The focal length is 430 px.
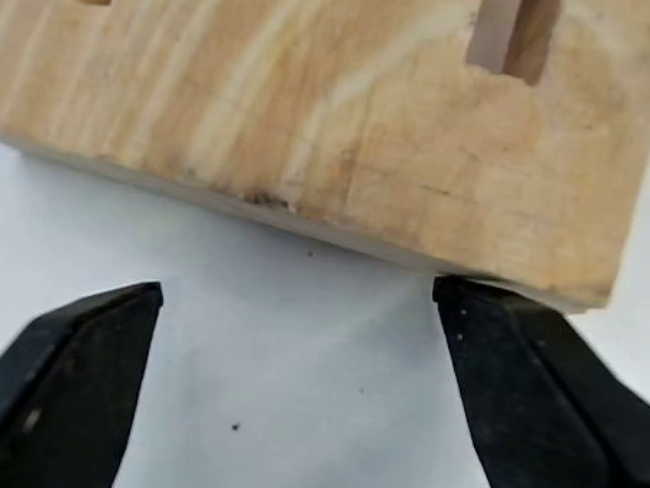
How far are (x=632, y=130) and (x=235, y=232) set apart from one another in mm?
88

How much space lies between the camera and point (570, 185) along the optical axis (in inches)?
3.00

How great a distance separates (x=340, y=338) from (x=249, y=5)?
76 mm

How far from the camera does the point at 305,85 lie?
0.267 ft

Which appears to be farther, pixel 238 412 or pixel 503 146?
pixel 238 412

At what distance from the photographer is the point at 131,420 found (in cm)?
8.4

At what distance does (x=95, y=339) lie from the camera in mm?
71

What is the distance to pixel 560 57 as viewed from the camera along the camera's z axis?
7.8 cm

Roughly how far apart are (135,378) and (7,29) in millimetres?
86

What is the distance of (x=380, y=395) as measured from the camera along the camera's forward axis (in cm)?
10.3

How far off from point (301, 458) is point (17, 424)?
6.5cm

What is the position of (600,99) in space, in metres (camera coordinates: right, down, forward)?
(0.047, -0.025, 0.077)

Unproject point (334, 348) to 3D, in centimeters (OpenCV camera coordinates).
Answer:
(0.2, 2.6, 10.7)

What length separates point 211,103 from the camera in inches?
3.30

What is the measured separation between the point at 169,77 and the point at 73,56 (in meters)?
0.025

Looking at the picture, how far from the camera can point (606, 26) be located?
0.078m

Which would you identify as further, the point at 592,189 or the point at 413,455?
the point at 413,455

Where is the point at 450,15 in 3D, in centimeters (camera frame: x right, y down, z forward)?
(2.3, -4.2, 8.0)

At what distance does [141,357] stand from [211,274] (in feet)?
0.106

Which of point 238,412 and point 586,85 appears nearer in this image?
point 586,85

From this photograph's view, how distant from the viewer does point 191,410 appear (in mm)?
107
